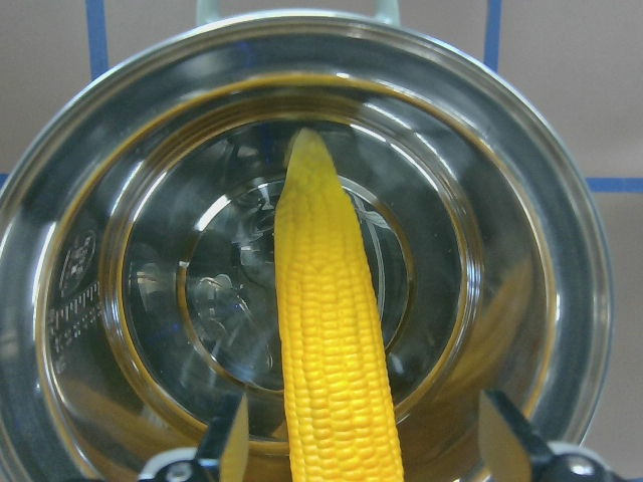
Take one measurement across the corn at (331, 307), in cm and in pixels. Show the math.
True size ≈ 4.4 cm
Edges: (279, 312), (375, 303)
Size in the image = √((375 - 279)² + (312 - 303)²) = 96 px
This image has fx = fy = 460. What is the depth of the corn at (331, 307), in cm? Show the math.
Depth = focal length · true size / size in the image = 460 · 4.4 / 96 = 21.1 cm
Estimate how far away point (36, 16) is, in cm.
25.8
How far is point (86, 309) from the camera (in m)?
0.210
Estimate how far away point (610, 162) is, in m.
0.315
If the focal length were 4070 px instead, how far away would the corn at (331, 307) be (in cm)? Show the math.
Depth = focal length · true size / size in the image = 4070 · 4.4 / 96 = 186.5 cm
